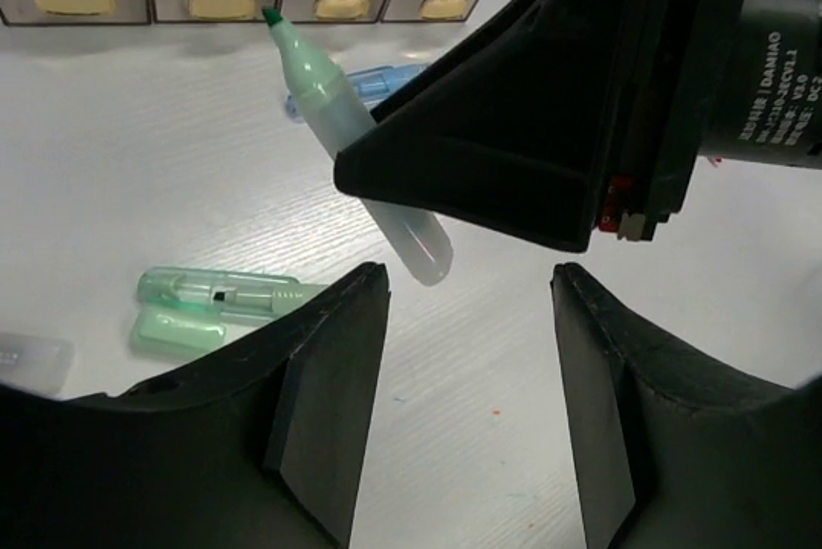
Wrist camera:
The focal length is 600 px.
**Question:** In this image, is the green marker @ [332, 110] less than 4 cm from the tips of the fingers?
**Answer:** No

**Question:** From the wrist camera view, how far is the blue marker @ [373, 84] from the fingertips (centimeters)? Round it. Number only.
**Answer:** 31

